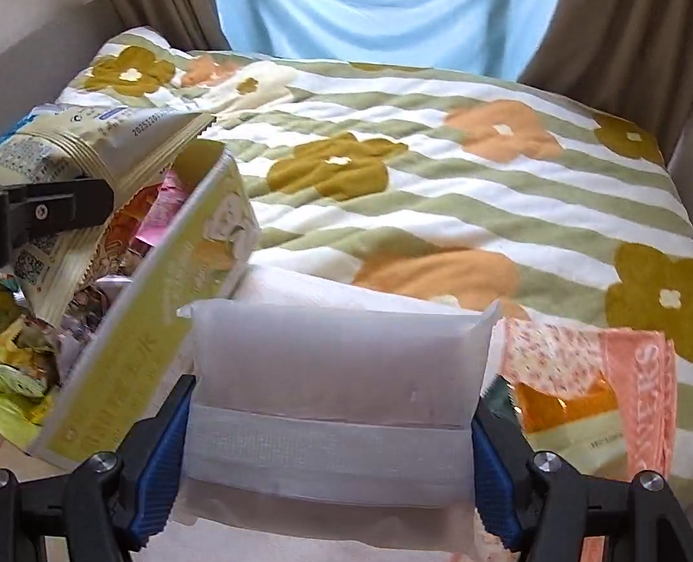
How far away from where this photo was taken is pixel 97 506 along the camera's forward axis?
0.058 meters

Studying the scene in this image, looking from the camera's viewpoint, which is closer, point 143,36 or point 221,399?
point 221,399

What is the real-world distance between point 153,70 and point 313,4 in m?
0.680

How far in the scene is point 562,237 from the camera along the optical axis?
0.687 m

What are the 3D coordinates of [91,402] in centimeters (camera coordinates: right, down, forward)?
(-17.5, 8.5, 22.2)

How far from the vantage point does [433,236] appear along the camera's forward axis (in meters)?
0.694

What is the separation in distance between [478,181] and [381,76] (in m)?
0.538

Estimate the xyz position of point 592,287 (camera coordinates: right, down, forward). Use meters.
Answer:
(0.448, 0.011, 0.616)

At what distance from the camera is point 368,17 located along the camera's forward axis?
50.20 inches

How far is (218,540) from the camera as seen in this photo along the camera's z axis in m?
0.265

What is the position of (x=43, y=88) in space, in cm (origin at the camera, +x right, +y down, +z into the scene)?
(-111.7, -72.7, 101.0)

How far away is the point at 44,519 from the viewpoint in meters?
0.054

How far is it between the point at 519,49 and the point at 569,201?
0.847 m

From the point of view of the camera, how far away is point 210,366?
9.7 cm

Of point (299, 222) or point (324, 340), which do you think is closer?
point (324, 340)

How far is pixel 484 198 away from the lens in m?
0.760

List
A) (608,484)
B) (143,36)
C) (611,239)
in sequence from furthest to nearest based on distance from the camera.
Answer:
1. (143,36)
2. (611,239)
3. (608,484)

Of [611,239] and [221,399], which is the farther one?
[611,239]

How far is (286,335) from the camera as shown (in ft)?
0.328

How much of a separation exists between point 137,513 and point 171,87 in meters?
1.392

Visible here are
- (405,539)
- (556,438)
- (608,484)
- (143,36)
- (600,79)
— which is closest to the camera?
(608,484)

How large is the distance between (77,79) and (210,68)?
509 millimetres

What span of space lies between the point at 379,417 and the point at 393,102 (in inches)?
41.88
